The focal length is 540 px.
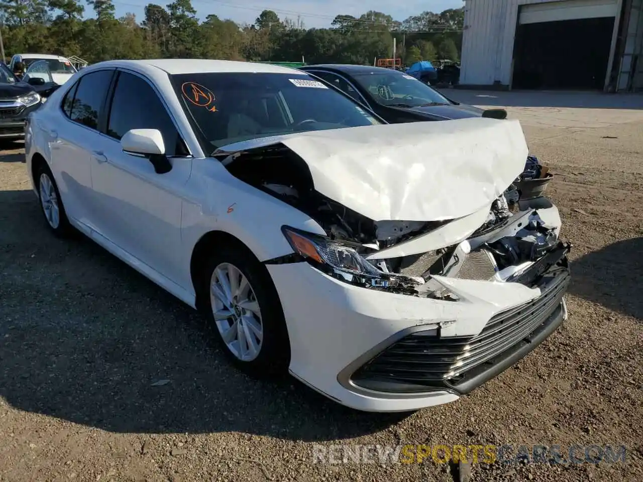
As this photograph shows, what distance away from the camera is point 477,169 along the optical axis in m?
3.09

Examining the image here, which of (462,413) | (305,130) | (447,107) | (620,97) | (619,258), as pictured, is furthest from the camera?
(620,97)

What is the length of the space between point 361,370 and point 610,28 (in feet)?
131

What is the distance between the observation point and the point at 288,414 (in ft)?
9.01

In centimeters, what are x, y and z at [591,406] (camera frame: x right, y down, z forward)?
(139, 86, 279)

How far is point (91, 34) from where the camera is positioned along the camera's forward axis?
5028cm

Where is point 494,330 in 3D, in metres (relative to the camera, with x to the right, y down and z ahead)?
(0.80, 0.41, 2.52)

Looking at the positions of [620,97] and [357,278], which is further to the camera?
[620,97]

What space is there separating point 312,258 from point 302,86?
2.06m

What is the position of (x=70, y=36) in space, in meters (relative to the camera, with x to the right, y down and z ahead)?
(-23.27, -18.98, 50.25)

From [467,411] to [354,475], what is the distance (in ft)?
2.44

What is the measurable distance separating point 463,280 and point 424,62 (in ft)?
138

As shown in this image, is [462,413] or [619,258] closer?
[462,413]

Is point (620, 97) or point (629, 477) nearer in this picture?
point (629, 477)

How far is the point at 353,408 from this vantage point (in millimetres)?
2459

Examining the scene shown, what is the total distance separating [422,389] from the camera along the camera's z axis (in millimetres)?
2432

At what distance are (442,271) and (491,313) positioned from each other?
0.44 metres

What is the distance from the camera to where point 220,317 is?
10.1 feet

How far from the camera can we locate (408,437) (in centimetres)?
260

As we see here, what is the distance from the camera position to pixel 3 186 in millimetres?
7387

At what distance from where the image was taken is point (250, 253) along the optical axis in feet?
8.91

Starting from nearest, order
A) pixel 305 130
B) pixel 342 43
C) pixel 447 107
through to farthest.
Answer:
pixel 305 130
pixel 447 107
pixel 342 43

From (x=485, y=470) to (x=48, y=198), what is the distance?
15.1ft
